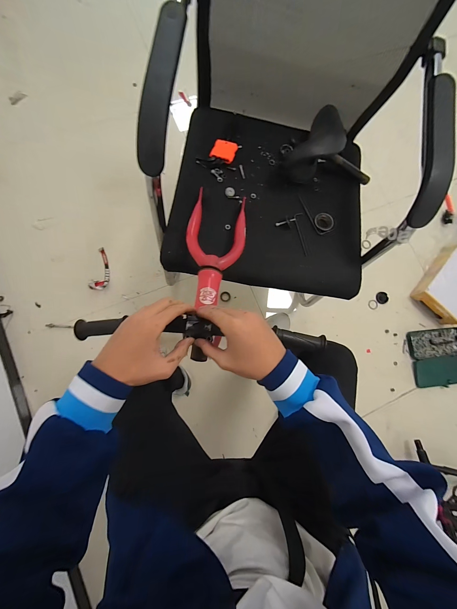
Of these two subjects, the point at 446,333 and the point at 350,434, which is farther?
the point at 446,333

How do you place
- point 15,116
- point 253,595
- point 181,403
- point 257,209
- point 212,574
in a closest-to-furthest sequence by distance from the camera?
point 253,595 → point 212,574 → point 257,209 → point 181,403 → point 15,116

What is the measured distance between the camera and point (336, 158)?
58.1 centimetres

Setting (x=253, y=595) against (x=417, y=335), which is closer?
(x=253, y=595)

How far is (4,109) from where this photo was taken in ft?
3.358

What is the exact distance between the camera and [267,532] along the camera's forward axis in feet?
1.207

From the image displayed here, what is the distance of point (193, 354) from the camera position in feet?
1.328

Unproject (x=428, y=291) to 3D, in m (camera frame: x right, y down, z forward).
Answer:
(0.832, -0.055, 1.009)

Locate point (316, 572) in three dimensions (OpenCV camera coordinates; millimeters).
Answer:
(131, 400, 361)

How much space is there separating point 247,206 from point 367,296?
79.2 cm

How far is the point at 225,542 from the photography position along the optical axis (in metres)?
0.355

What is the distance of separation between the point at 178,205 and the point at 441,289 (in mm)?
1135

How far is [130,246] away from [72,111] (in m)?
0.624

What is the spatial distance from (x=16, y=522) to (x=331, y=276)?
0.637 m

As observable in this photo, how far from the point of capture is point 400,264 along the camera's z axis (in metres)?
1.108

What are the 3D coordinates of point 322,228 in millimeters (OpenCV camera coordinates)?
(227, -184, 585)

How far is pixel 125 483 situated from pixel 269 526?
9.47 inches

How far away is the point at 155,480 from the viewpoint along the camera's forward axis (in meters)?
0.396

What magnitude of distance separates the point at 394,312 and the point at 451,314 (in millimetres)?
205

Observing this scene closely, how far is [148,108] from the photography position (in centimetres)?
36.9

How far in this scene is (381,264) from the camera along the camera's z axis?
109.1 cm

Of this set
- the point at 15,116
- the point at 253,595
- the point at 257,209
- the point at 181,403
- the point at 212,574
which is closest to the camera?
the point at 253,595

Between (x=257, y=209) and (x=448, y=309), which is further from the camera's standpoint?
(x=448, y=309)
